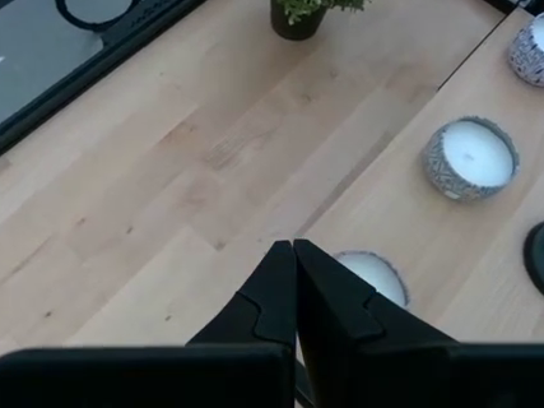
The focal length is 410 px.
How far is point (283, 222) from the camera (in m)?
0.459
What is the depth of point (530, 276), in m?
0.299
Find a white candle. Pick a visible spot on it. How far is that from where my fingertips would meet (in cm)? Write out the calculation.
Where the fingertips would meet: at (287, 254), depth ~ 11.0 cm
White candle: at (477, 151), depth ~ 30.5 cm
Forward = object depth - fingertip depth = 30.5 - 11.0 = 19.5 cm
Right of the fingertips ~ 16.0 cm
Down from the fingertips ~ -4.3 cm
Distance = sqrt(forward**2 + right**2 + down**2) = sqrt(19.5**2 + 16.0**2 + (-4.3)**2) = 25.6 cm
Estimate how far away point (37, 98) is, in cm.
47.3
